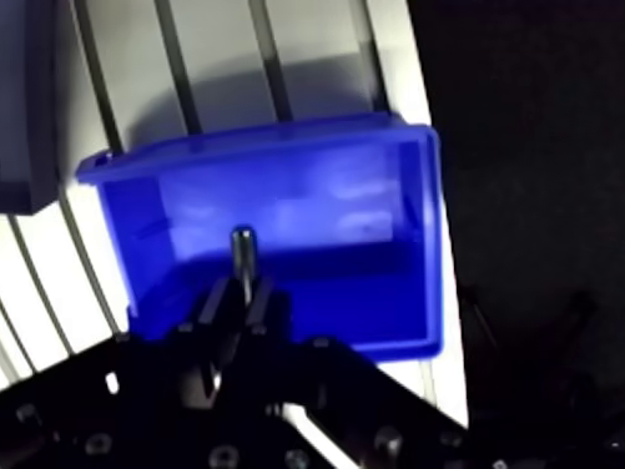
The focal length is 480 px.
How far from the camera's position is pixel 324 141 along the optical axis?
6.97 inches

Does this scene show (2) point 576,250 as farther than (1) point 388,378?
Yes

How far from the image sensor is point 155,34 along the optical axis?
23.3cm

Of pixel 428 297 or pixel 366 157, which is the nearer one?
pixel 428 297

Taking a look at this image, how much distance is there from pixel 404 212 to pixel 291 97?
8.6cm

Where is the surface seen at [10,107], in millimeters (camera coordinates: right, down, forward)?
(-188, -79, 246)

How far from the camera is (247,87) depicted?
241 mm

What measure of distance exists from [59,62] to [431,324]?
25.0 centimetres

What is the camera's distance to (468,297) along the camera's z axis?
1.287 metres

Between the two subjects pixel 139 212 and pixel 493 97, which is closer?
pixel 139 212

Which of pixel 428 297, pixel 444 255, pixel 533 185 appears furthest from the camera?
pixel 533 185

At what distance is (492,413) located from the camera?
1413 mm

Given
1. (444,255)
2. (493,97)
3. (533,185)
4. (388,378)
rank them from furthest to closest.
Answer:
(533,185)
(493,97)
(444,255)
(388,378)

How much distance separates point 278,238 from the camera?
0.268 m

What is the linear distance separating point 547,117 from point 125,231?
44.88 inches

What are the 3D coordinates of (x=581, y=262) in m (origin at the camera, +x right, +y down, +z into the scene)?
(0.781, 0.078, 1.231)

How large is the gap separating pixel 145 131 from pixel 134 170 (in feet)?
0.257

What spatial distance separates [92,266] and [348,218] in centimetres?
17.2

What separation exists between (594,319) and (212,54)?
1460 mm

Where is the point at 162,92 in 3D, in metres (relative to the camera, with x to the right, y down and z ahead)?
(-0.082, -0.078, 0.245)

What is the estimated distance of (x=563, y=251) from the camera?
1.222 m

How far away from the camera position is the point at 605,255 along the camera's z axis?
1.218 metres

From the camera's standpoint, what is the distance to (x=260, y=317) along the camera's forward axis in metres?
0.144
